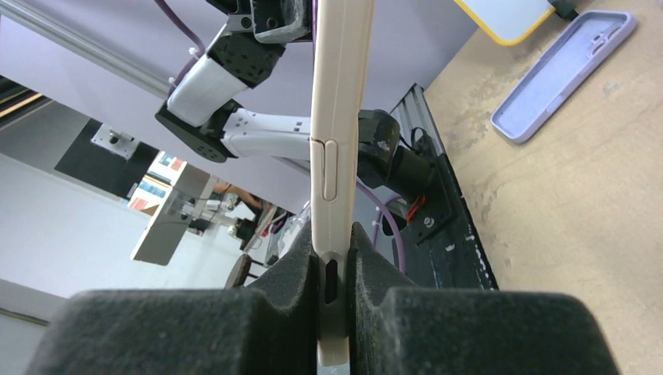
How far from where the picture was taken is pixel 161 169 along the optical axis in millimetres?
2981

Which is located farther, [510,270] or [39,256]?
[39,256]

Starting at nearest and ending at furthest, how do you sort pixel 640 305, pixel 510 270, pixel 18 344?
pixel 640 305 → pixel 510 270 → pixel 18 344

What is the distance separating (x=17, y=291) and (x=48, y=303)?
0.20 m

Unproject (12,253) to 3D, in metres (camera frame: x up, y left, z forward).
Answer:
(-0.425, 2.298, 2.368)

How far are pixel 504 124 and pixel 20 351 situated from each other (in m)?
3.18

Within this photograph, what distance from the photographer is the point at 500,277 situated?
325 millimetres

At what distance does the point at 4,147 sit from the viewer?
2.63 metres

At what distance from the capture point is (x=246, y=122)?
0.50 metres

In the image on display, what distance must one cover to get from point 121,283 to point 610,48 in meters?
3.12

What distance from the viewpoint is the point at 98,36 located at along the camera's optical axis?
2.201 feet

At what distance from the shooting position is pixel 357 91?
0.275 feet

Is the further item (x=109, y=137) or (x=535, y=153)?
(x=109, y=137)

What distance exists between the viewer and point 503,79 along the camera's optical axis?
1.513 ft

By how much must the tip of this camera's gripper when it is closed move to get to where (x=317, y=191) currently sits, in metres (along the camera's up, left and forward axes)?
(0.016, 0.004, -0.055)

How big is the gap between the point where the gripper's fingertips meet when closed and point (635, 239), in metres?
0.23

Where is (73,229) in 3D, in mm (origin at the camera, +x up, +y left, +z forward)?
(-279, 2045, 2598)

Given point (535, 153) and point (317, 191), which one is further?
point (535, 153)

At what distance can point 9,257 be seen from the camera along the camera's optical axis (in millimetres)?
2352

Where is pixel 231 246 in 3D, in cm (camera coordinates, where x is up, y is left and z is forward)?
(-48.5, 96.7, 309.2)

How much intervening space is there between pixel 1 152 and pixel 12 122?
29.6 centimetres

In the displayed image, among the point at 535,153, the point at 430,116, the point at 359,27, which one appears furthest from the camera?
the point at 430,116

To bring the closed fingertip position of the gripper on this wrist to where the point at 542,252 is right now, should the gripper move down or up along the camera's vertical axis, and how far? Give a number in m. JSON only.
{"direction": "down", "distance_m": 0.037}

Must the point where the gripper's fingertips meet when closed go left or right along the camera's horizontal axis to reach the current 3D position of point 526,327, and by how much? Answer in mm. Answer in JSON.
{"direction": "right", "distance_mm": 20}

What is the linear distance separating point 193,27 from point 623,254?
0.72 metres

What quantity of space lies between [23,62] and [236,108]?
2.524 feet

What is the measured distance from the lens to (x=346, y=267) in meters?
0.10
